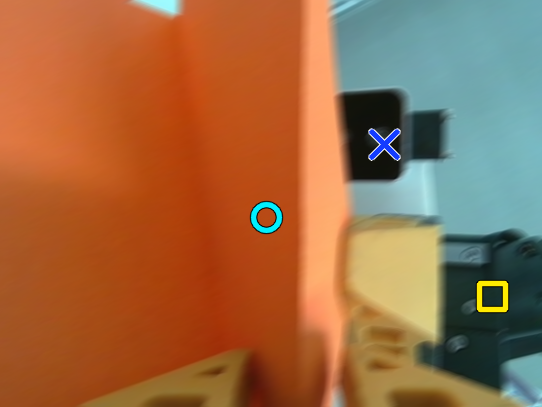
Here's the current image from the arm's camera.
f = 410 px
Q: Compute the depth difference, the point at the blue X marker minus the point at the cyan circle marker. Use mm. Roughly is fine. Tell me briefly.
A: 94 millimeters.
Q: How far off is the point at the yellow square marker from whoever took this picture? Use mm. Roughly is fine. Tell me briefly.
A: The depth is 157 millimeters.
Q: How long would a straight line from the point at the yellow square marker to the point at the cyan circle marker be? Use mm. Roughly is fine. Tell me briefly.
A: Roughly 119 millimeters in a straight line.
